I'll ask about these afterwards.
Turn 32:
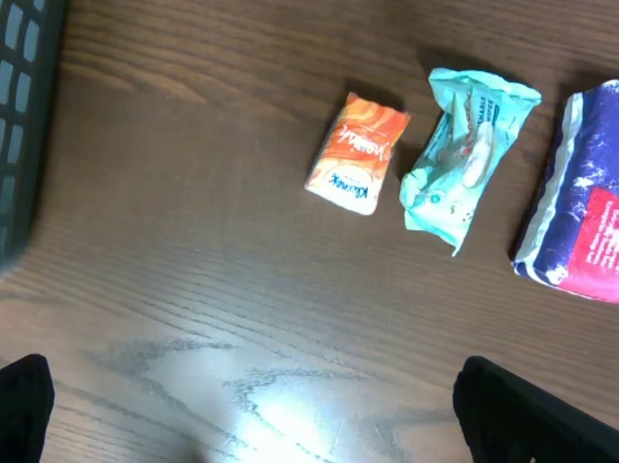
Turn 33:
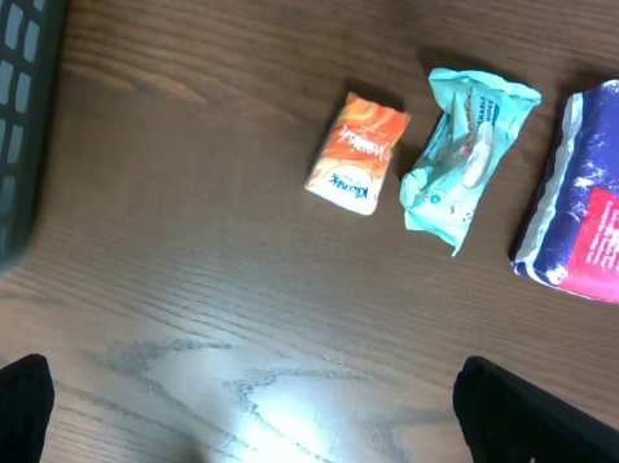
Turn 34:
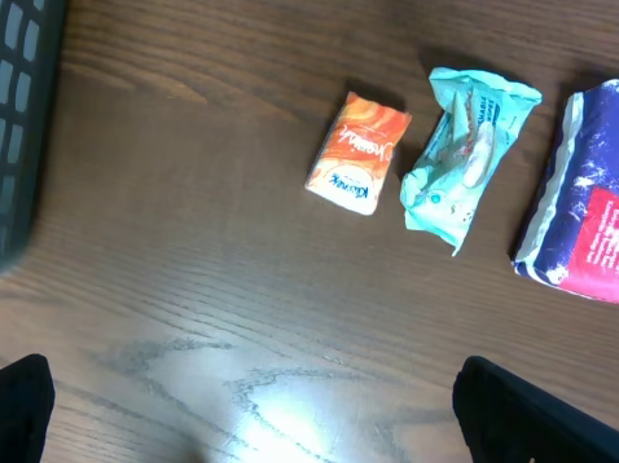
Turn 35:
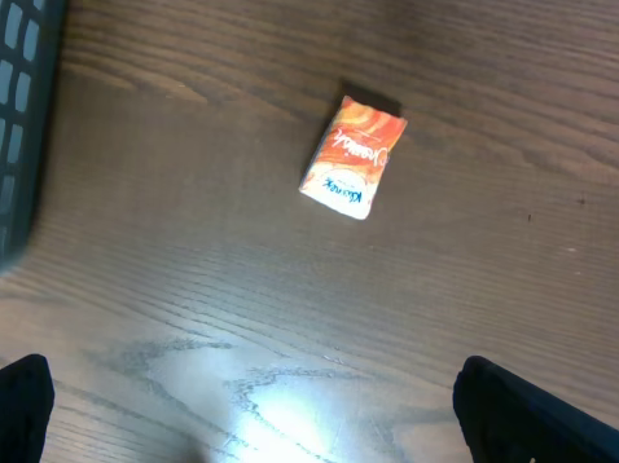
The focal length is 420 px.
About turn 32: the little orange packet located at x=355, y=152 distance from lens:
28.5 centimetres
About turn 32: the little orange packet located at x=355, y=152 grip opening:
4.7 centimetres
